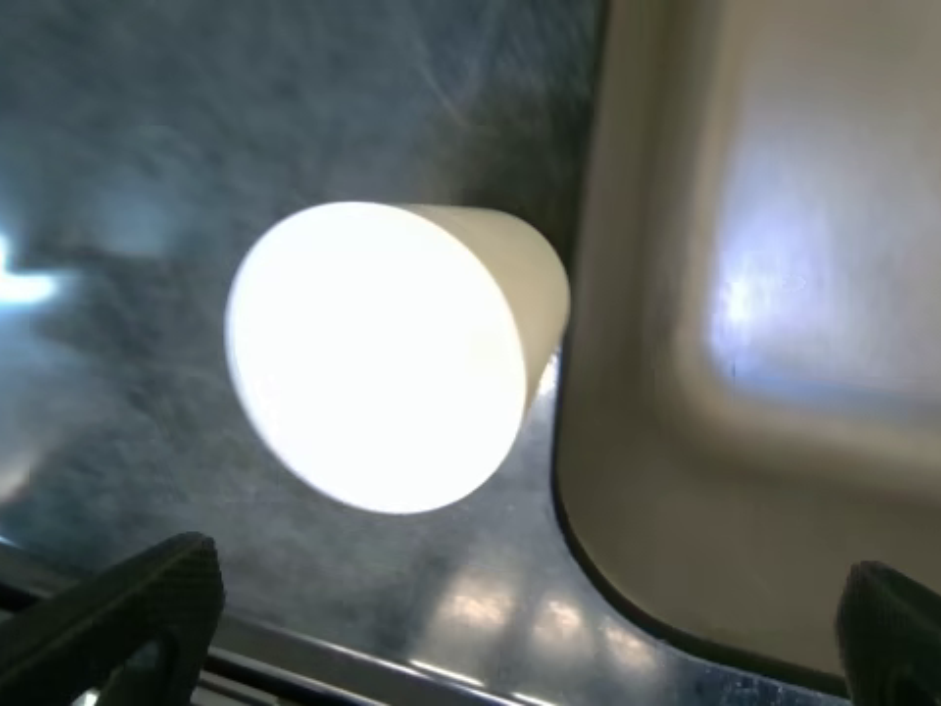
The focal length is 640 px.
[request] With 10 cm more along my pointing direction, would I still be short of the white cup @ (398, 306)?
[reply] No.
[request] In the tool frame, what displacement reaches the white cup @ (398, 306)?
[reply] 29 mm to the left, then 22 mm up, then 56 mm forward.
